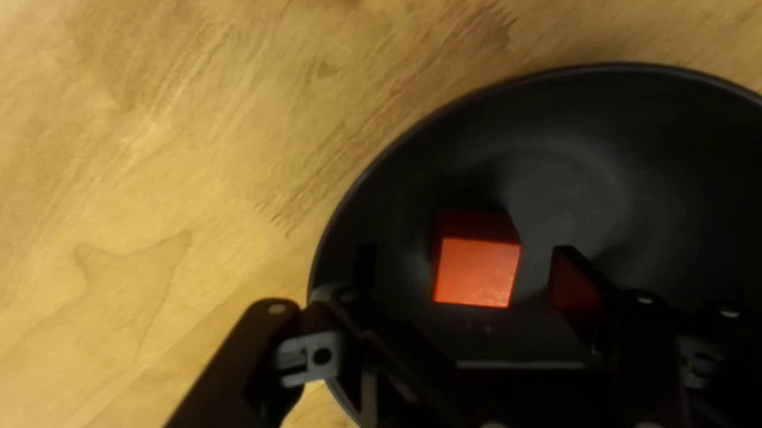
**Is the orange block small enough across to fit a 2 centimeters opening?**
No.

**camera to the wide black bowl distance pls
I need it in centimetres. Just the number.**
18.4

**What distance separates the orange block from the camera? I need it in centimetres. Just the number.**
17.3

